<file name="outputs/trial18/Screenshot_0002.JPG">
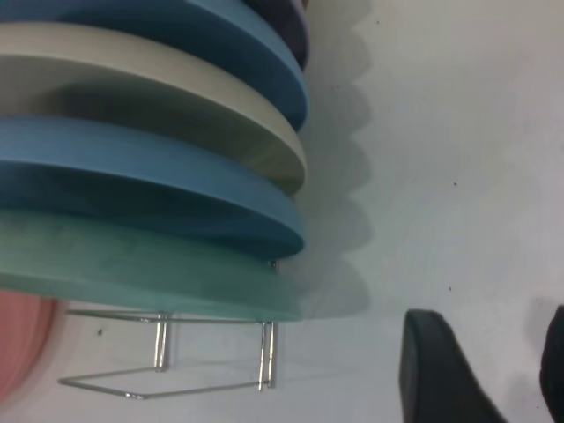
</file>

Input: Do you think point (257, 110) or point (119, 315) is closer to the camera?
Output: point (257, 110)
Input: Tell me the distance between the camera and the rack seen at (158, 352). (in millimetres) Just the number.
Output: 381
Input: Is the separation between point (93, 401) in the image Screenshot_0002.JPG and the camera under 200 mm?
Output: No.
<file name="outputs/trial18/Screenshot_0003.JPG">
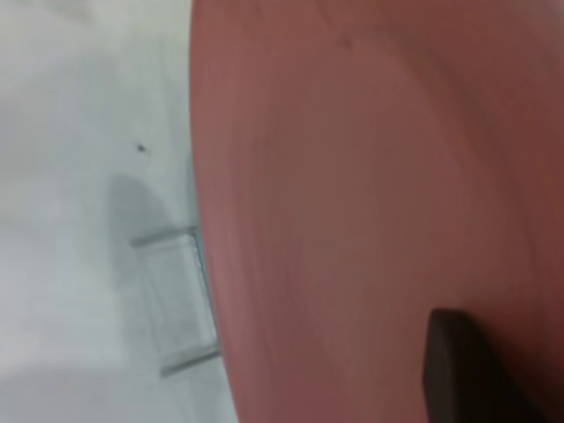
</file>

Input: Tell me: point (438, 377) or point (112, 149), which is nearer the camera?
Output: point (438, 377)
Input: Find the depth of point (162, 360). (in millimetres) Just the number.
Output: 343
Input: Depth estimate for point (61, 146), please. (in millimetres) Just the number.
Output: 351
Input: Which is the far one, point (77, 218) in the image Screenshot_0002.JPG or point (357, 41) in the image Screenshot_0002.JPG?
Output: point (357, 41) in the image Screenshot_0002.JPG
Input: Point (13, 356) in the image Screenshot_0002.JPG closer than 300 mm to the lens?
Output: No.
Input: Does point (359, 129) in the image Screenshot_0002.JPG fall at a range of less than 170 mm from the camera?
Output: No.
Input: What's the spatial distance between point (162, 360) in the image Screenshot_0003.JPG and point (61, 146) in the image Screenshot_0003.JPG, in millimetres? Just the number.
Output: 153
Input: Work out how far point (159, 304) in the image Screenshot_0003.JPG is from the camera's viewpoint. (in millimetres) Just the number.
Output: 351
